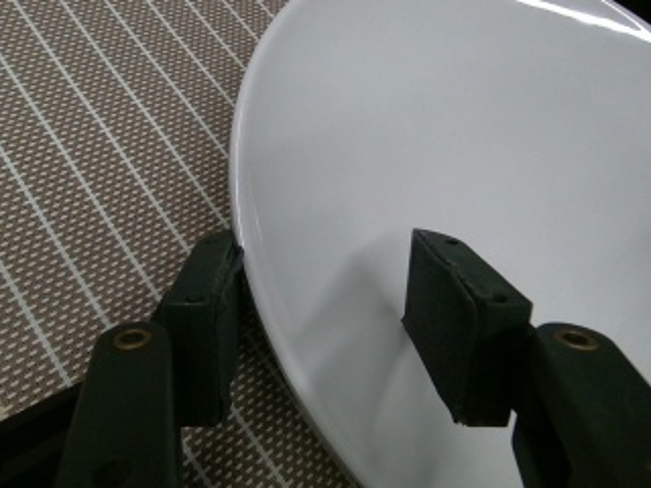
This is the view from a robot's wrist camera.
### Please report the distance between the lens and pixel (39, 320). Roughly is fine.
9 centimeters

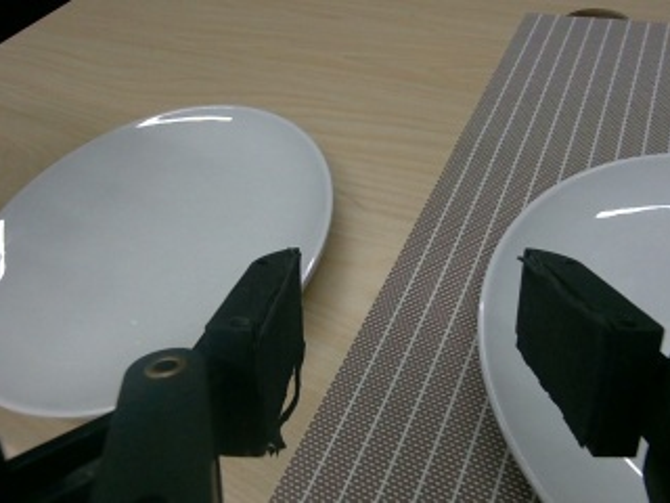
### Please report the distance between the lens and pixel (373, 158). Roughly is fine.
28 centimeters

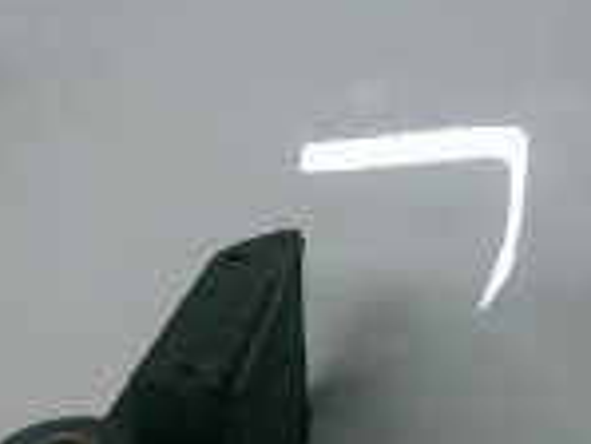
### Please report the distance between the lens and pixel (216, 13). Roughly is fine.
16 centimeters

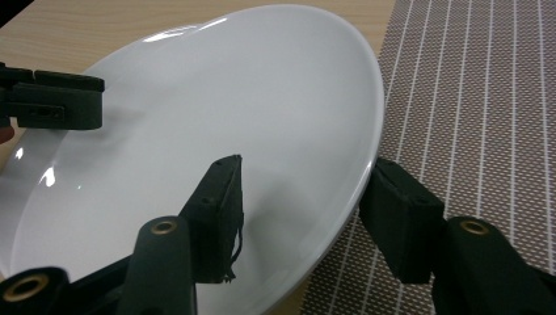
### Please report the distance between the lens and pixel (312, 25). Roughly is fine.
14 centimeters

